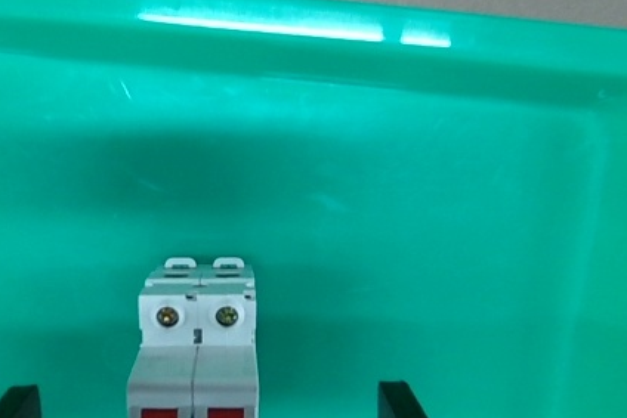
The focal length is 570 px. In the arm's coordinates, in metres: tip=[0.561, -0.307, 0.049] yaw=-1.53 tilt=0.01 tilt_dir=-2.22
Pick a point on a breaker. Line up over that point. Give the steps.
Breaker: at (195, 396)
Spot straight below the gripper: (209, 393)
Gap right in the image ≈ -0.003 m
Gap up in the image ≈ 0.005 m
Image right, in the arm's axes = (cos(yaw), sin(yaw)) = (cos(-1.53), sin(-1.53)) = (0.041, -0.999)
Image up, in the arm's axes = (-sin(yaw), cos(yaw)) = (0.999, 0.041)
Move = gap right × image right + gap up × image up = -0.003 × (0.041, -0.999) + 0.005 × (0.999, 0.041) = (0.005, 0.003) m
Target = tip + move = (0.561, -0.307) + (0.005, 0.003) = (0.566, -0.304) m
Length of the move = √(0.005² + 0.003²) = 0.006 m
Lined up to begin with (within 0.02 m)? 0.006 < 0.02, so yes
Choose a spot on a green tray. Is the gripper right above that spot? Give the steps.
Green tray: at (541, 273)
Spot straight below the gripper: (209, 393)
Gap right in the image ≈ 0.125 m
Gap up in the image ≈ 0.018 m
Image right, in the arm's axes = (cos(yaw), sin(yaw)) = (cos(-1.53), sin(-1.53)) = (0.041, -0.999)
Image up, in the arm's axes = (-sin(yaw), cos(yaw)) = (0.999, 0.041)
Move = gap right × image right + gap up × image up = 0.125 × (0.041, -0.999) + 0.018 × (0.999, 0.041) = (0.023, -0.124) m
Target = tip + move = (0.561, -0.307) + (0.023, -0.124) = (0.584, -0.431) m
Length of the move = √(0.023² + (-0.124)²) = 0.126 m
Lined up (within 0.02 m)? 0.126 ≥ 0.02, so no
